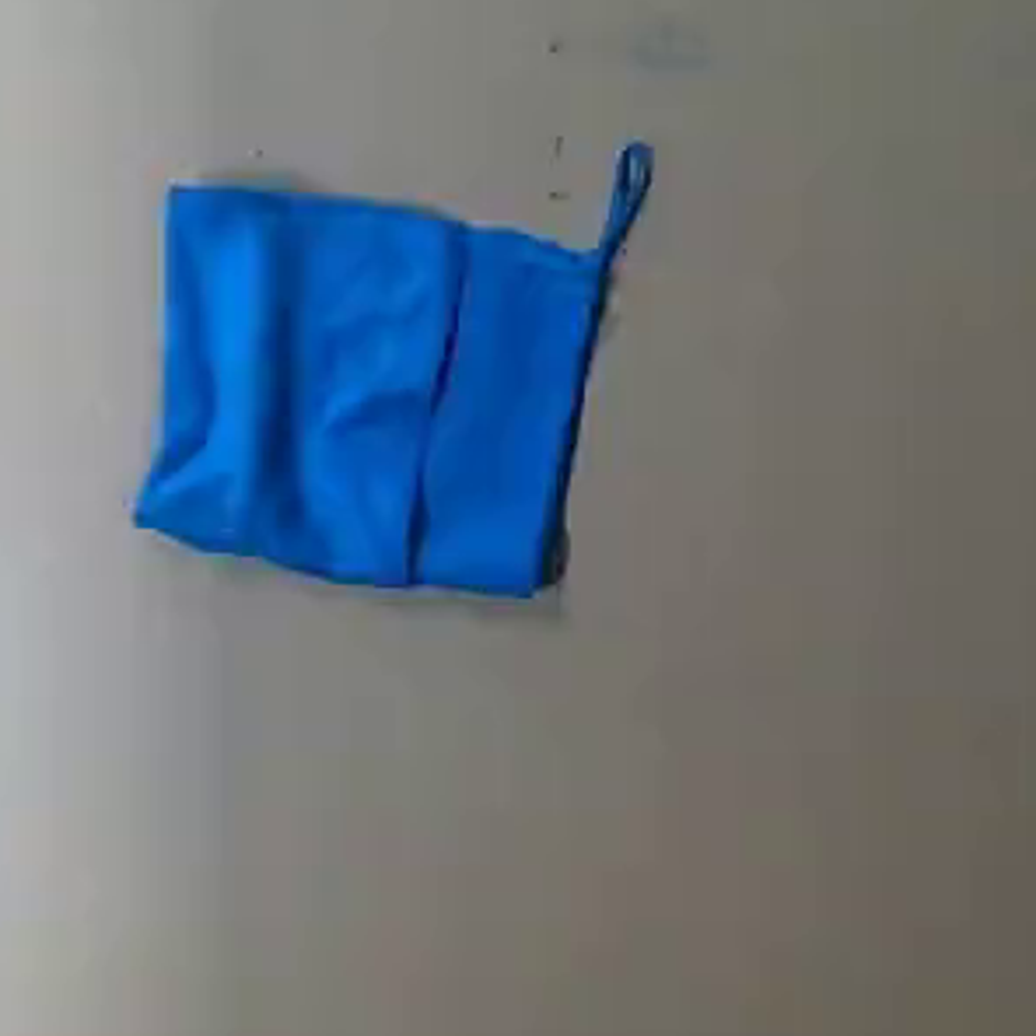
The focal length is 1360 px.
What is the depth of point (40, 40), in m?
0.537
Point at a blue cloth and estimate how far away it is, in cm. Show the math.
Position in the image: (376, 365)
Opposite edges: (166, 329), (587, 373)
Apparent size = sqrt((587 - 166)**2 + (373 - 329)**2) = 423 px
Real size ~ 17.1 cm
Depth = focal length * real size / apparent size = 1360 * 17.1 / 423 = 55.0 cm
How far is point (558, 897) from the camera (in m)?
0.594
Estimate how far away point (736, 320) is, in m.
0.549
